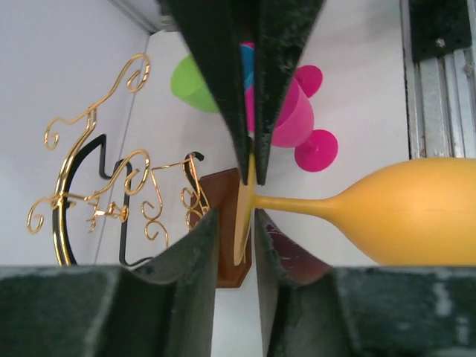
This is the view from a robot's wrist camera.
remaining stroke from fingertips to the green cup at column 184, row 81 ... 36.4cm
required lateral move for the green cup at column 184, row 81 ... left
